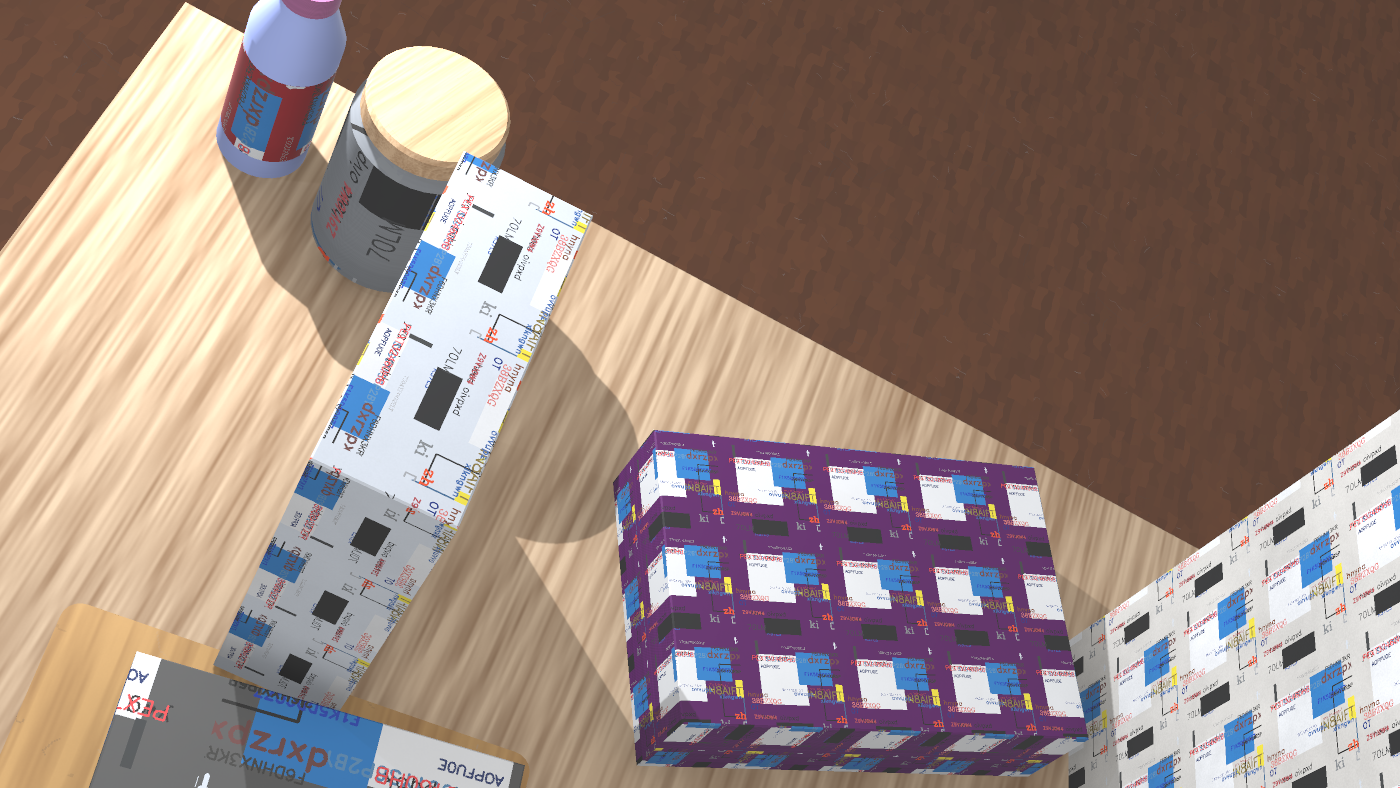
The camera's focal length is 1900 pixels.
The depth of the point at 1161,565 is 43.4 inches.
As far as I can tell, the box at 406,436 is 28.0 inches from the camera.
Taking depth into account, the point at 1161,565 and the box at 406,436 are 21.7 inches apart.
The jar at 403,158 appears at a camera distance of 35.3 inches.
